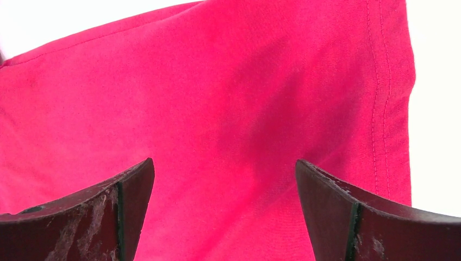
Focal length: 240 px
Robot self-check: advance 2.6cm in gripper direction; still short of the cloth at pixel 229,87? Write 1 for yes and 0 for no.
1
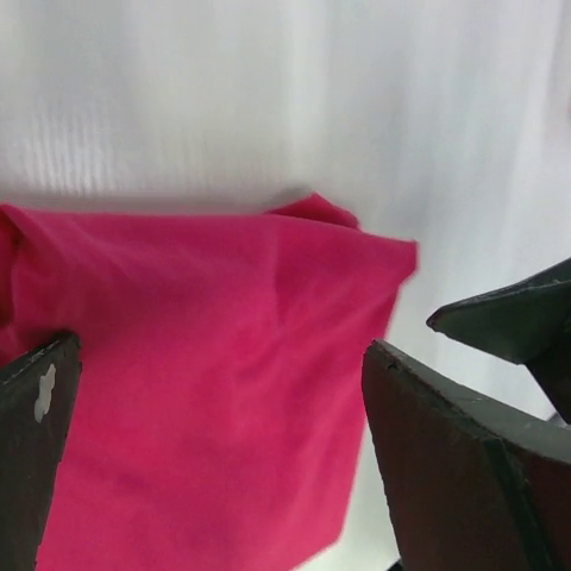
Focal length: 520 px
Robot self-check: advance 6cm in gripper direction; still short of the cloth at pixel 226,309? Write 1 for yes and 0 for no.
0
